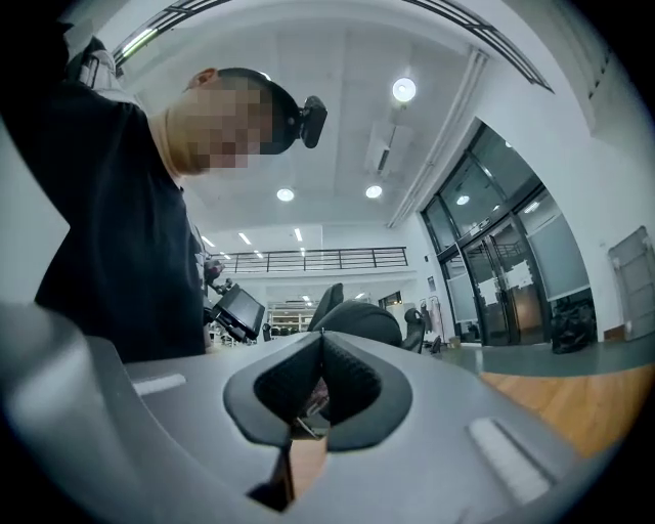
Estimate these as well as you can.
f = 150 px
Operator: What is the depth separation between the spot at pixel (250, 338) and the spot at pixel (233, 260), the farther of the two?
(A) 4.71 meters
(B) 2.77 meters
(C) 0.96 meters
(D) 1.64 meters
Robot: (A)
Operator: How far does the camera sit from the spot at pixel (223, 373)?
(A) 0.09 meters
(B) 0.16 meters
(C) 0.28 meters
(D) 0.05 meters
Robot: (D)
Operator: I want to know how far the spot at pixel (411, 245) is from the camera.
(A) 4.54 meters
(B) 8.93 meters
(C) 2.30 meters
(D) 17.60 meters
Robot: (A)
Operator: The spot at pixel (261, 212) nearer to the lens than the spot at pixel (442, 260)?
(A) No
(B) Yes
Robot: (A)
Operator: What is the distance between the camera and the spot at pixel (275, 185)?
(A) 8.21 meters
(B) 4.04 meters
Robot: (B)
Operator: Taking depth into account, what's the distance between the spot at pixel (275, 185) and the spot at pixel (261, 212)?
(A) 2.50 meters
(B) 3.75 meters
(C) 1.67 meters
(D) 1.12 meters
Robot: (D)
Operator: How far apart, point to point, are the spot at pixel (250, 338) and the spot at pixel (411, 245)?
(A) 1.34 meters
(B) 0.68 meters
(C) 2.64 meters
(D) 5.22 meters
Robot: (D)
